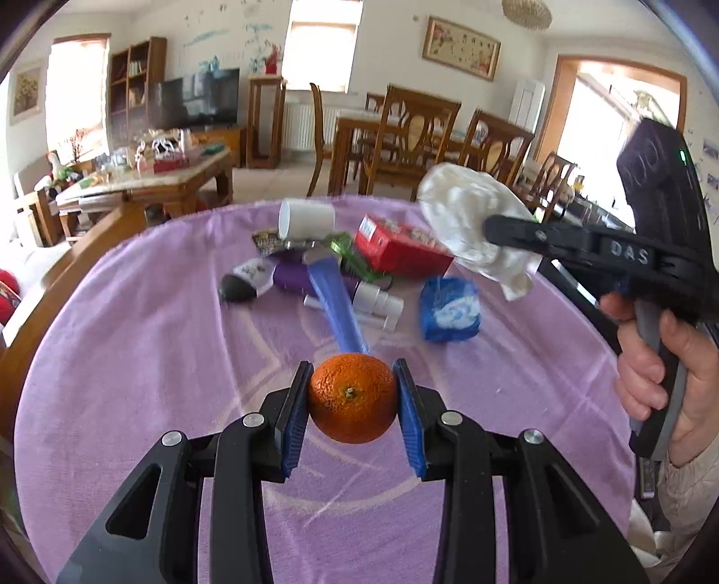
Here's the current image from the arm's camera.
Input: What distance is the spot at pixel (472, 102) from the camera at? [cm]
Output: 262.3 centimetres
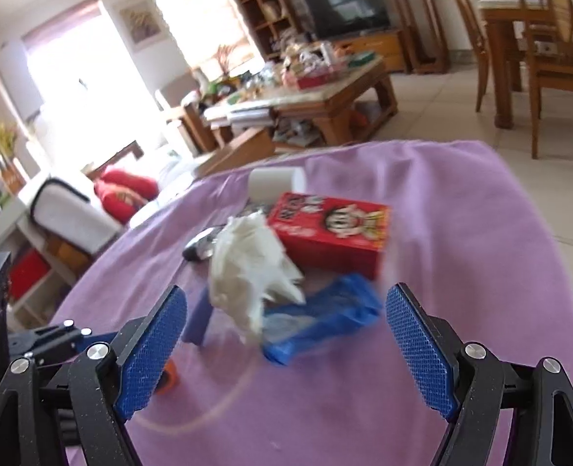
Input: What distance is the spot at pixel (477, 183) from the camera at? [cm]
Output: 22.8 centimetres
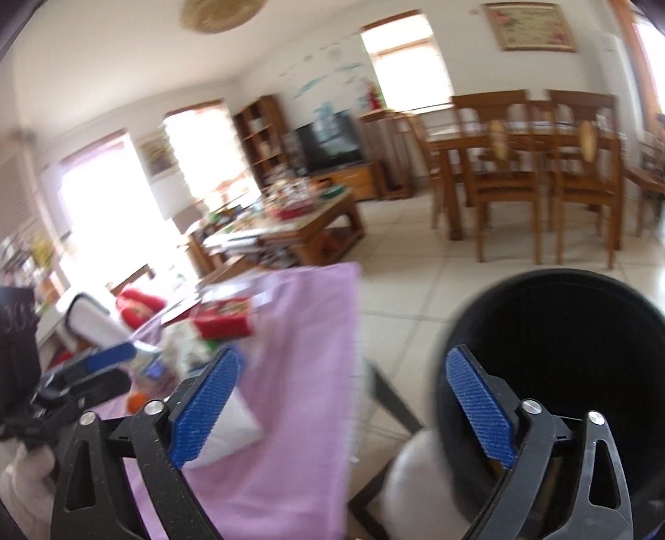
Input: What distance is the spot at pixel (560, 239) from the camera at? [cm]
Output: 118.0 centimetres
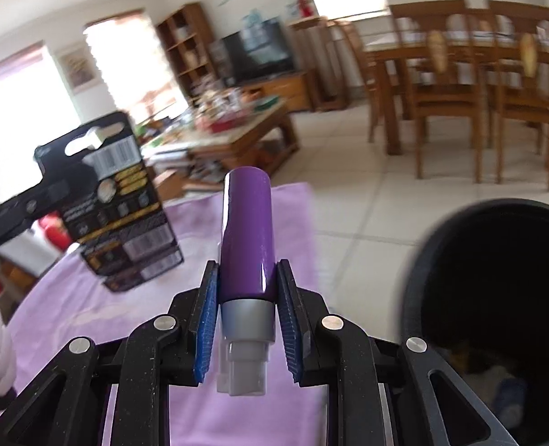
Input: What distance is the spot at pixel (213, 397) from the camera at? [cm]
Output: 20.0 centimetres
